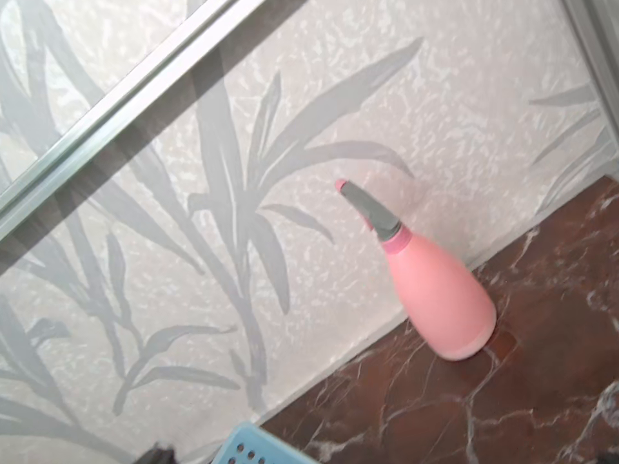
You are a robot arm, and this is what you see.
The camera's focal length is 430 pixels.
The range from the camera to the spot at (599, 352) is 345 millimeters.
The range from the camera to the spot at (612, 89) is 436 millimeters.
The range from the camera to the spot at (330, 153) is 511 millimeters.
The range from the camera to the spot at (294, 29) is 455 millimeters.
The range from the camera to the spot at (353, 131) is 498 millimeters.
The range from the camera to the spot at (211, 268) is 578 millimeters.
